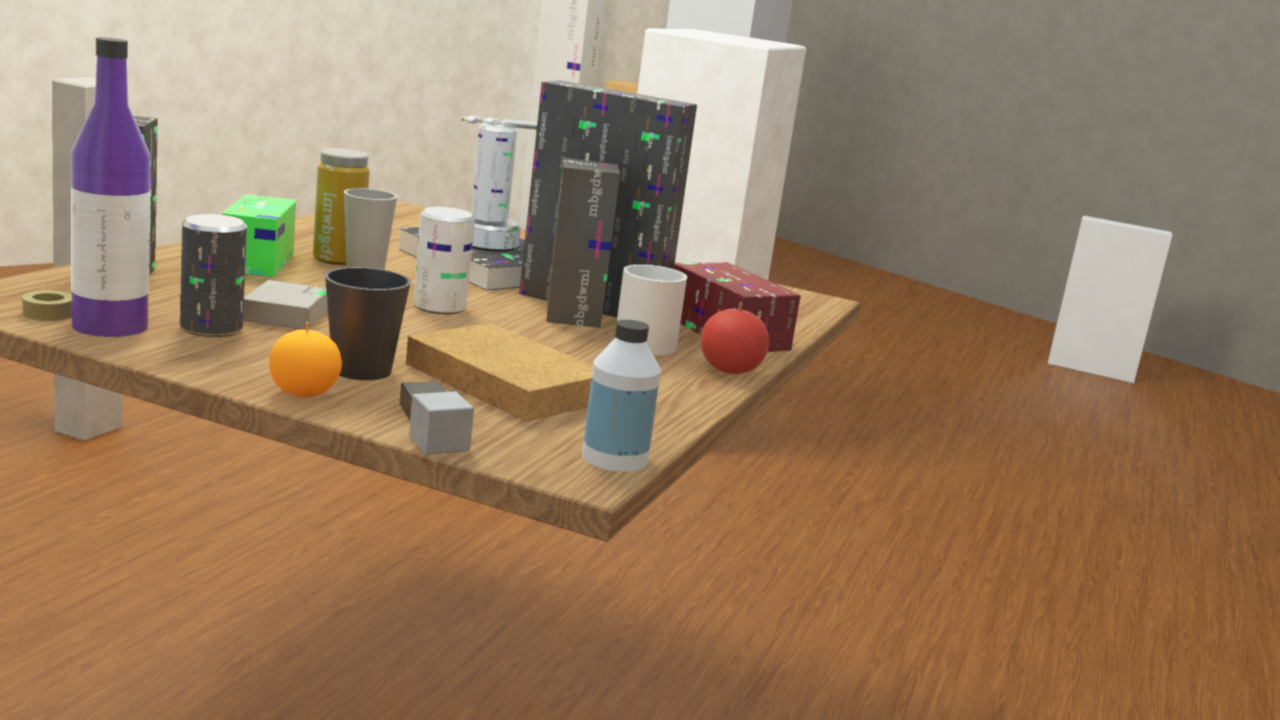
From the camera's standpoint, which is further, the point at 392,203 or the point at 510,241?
the point at 510,241

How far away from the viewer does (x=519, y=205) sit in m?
4.832

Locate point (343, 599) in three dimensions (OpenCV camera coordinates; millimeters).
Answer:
(-482, 389, 2063)

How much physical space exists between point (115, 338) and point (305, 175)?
2.938 meters

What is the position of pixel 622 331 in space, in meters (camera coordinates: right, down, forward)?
(-0.016, -0.026, 1.140)

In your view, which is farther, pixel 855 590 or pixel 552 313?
pixel 855 590

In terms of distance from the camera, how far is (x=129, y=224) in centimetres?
130.2

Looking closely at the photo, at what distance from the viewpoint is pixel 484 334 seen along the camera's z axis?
139.7 cm

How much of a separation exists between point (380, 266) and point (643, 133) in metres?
0.393

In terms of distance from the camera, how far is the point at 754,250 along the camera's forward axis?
9.453 ft

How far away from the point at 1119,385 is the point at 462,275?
114.14 inches

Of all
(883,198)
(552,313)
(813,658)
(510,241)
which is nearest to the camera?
(552,313)

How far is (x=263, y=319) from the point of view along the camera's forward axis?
143.4cm

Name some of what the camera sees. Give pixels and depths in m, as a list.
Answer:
- cube (441,422): 1.134 m
- bottle (110,207): 1.286 m

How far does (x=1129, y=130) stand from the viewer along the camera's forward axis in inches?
169.69

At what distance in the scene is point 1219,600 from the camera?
2.501m

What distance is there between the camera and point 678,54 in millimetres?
2698

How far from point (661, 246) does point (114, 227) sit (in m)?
0.643
